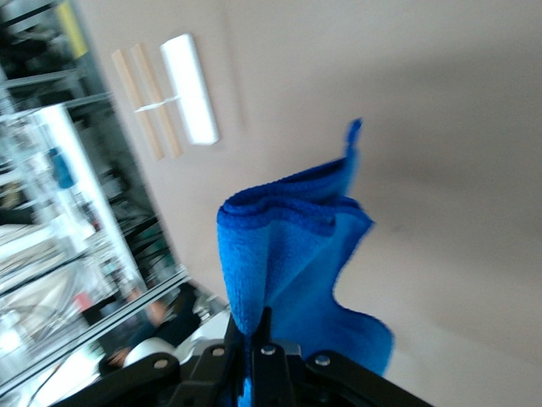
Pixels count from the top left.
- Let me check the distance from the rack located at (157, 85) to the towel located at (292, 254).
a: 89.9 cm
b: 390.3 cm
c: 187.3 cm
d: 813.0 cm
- a: 89.9 cm
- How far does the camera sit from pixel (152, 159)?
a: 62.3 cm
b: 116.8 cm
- b: 116.8 cm
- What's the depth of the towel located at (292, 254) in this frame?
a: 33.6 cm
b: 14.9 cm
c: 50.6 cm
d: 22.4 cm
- b: 14.9 cm
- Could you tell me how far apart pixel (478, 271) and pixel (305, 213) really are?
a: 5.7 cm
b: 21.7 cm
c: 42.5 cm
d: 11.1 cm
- c: 42.5 cm
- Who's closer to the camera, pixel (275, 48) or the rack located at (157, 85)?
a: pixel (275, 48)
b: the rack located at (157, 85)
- a: pixel (275, 48)
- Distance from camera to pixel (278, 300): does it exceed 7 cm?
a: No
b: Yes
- b: Yes
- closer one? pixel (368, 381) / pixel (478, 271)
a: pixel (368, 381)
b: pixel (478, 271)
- a: pixel (368, 381)
